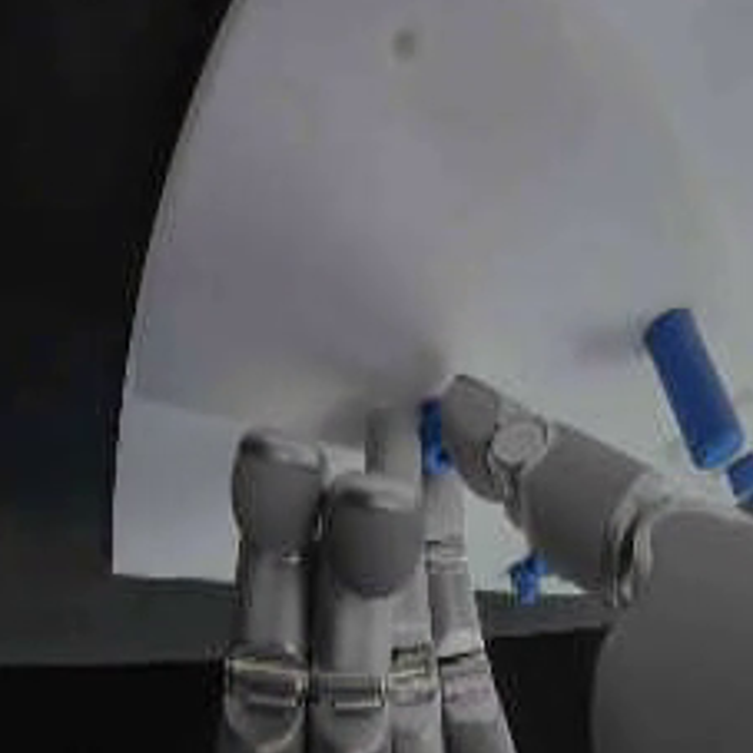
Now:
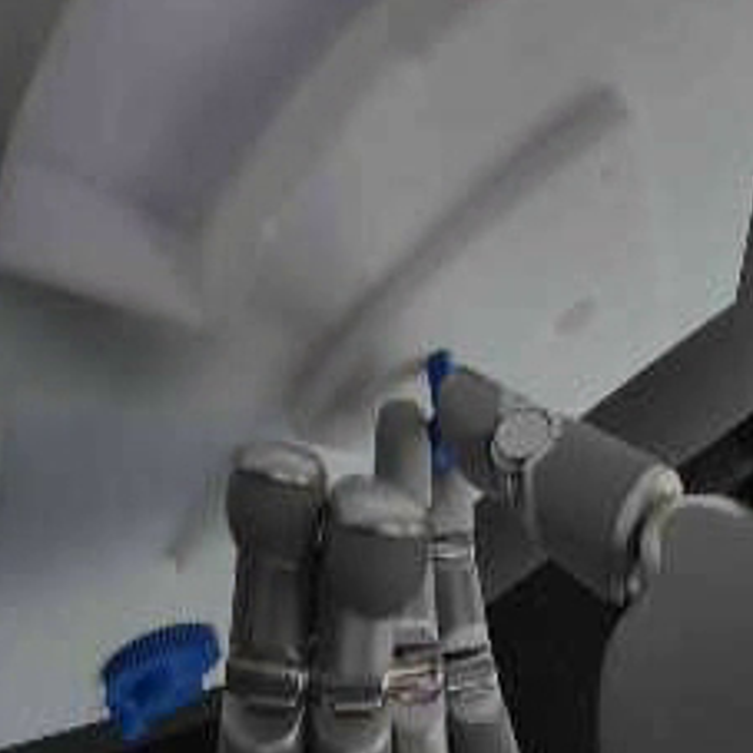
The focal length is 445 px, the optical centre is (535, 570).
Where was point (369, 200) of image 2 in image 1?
out of view
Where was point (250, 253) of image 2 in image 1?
out of view
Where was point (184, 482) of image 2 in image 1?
[727, 399]
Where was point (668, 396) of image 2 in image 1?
out of view
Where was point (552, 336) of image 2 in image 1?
out of view
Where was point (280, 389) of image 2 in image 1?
out of view
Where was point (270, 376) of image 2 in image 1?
out of view
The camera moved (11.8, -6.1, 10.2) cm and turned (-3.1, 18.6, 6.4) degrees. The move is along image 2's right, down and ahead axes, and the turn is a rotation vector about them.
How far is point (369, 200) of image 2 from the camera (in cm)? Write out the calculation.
Same point in image 1: out of view, so can't triangulate
Depth by eye ≈ 7.2 cm
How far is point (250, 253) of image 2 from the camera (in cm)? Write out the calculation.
Same point in image 1: out of view, so can't triangulate
Depth by eye ≈ 6.6 cm
